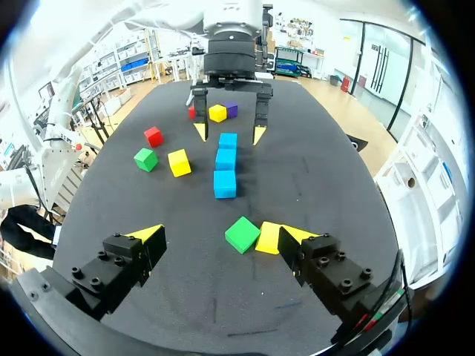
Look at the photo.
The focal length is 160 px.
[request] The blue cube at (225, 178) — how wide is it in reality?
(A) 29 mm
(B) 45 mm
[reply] A
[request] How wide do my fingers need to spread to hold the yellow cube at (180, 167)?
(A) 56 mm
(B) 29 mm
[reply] B
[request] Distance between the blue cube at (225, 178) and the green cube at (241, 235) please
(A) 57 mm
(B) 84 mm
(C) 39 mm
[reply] B
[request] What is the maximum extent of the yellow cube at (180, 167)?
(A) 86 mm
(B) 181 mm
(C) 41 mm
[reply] C
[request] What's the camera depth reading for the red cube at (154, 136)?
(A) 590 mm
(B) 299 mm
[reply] B
